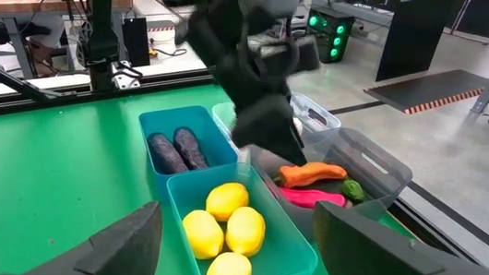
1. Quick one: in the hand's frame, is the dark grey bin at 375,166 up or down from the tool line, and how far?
0.110 m down
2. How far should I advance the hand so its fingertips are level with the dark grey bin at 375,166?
0.345 m
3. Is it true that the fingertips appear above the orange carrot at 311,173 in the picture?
No
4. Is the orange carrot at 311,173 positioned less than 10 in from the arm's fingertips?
No
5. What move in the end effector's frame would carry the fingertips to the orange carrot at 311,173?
0.159 m right, 0.127 m down, 0.361 m forward
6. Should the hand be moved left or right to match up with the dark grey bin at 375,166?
Right
